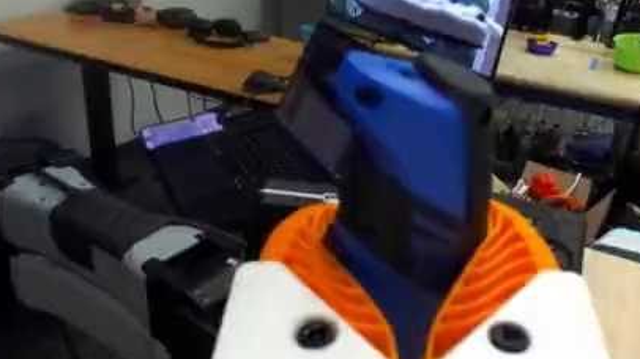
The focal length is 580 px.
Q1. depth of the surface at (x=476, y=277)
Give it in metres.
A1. 0.14

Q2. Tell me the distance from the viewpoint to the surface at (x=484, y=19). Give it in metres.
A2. 1.38

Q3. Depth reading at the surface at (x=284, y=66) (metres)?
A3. 1.87

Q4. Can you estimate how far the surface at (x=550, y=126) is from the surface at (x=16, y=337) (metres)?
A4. 2.46

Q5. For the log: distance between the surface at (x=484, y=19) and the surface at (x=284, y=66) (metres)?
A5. 0.71

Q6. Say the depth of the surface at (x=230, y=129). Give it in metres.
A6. 1.12

